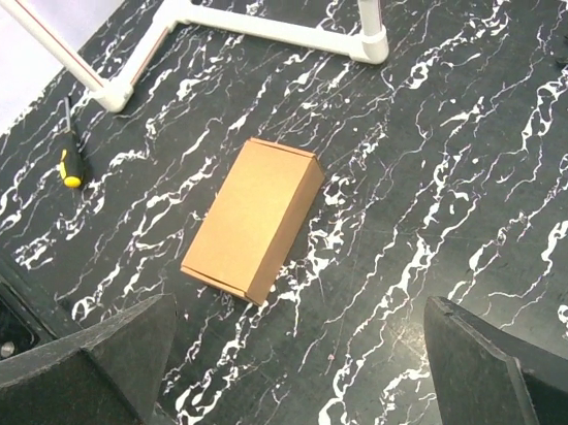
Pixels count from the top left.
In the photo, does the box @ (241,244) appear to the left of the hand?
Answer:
yes
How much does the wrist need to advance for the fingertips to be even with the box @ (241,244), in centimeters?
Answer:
Roughly 24.7 centimeters.
